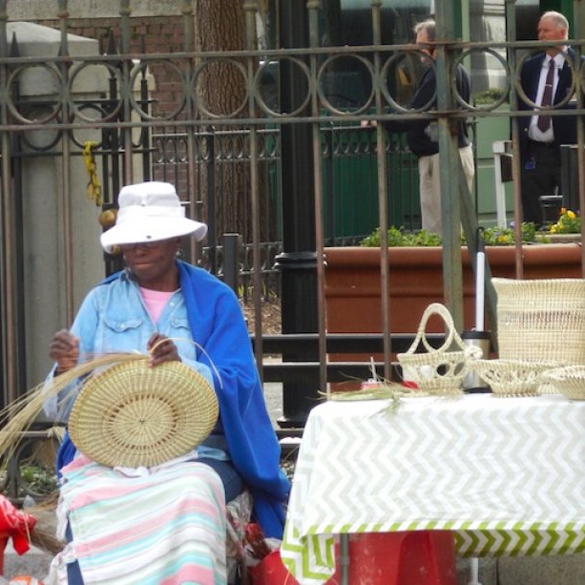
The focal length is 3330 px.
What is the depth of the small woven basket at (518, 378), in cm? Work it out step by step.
Opposite edges: (472, 367), (556, 367)
Real span ≈ 23.3 cm
Span in pixels = 556 - 472 = 84 px
Distance = focal length × real span / span in pixels = 3330 × 23.3 / 84 = 923.7 cm
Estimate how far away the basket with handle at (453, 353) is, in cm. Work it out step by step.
Opposite edges: (448, 309), (404, 381)
Real span ≈ 23.7 cm
Span in pixels = √((448 - 404)² + (381 - 309)²) = 84 px
Distance = focal length × real span / span in pixels = 3330 × 23.7 / 84 = 939.5 cm
